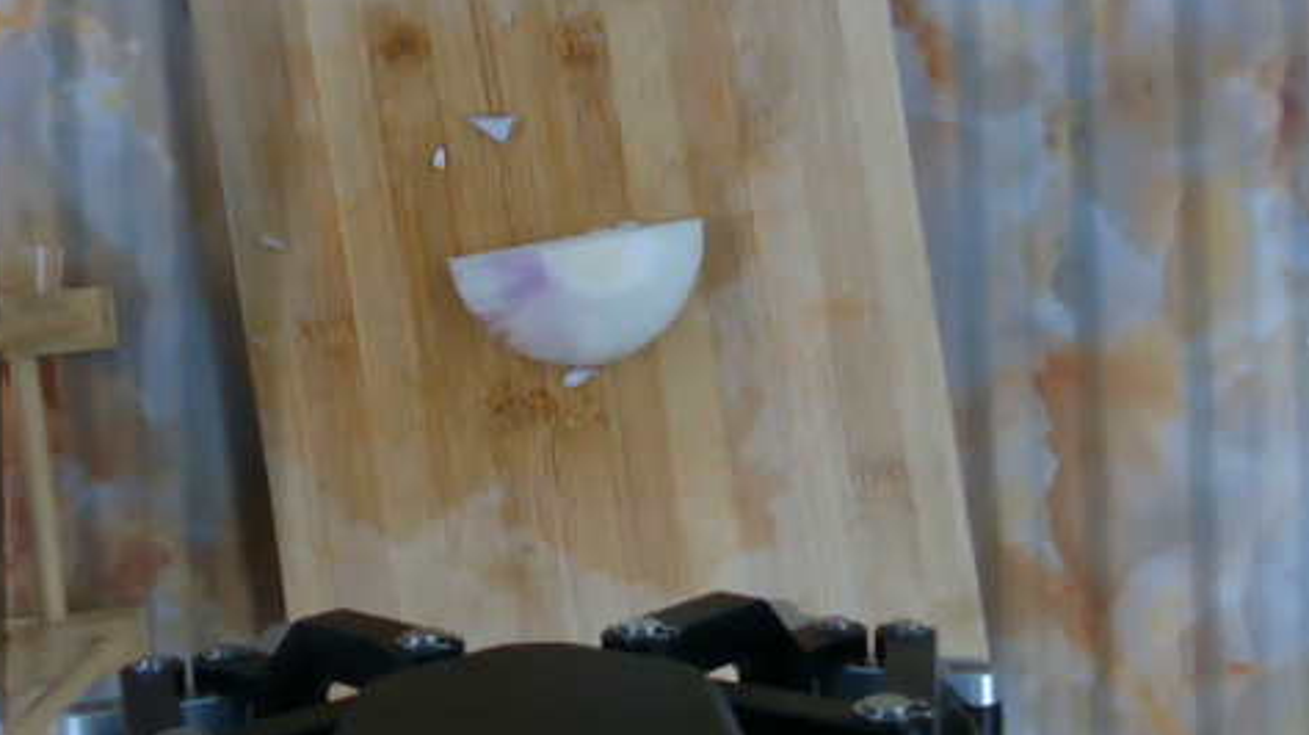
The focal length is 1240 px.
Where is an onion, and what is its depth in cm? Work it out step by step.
Location: (578, 297)
Opposite edges: (481, 320), (693, 280)
Span in the image = sqrt((693 - 481)^2 + (320 - 280)^2) = 216 px
True span: about 7.2 cm
Distance = focal length * true span / span in the image = 1240 * 7.2 / 216 = 41.3 cm
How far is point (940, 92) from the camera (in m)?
0.45
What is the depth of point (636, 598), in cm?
43.4
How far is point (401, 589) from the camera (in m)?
0.43
